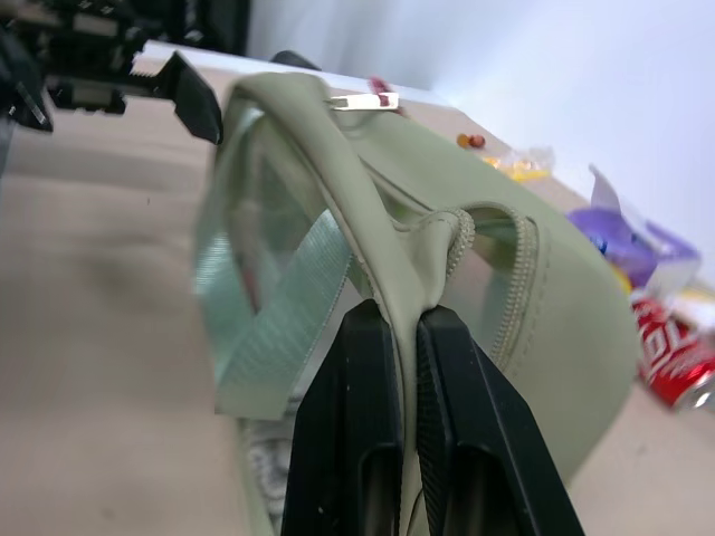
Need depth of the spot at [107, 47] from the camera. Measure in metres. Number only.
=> 0.237
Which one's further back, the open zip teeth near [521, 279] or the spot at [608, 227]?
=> spot at [608, 227]
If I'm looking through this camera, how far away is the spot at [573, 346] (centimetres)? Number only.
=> 10.2
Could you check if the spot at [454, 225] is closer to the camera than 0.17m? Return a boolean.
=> true
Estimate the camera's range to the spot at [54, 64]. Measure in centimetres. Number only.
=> 22.8
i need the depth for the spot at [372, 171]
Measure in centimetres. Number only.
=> 13.6
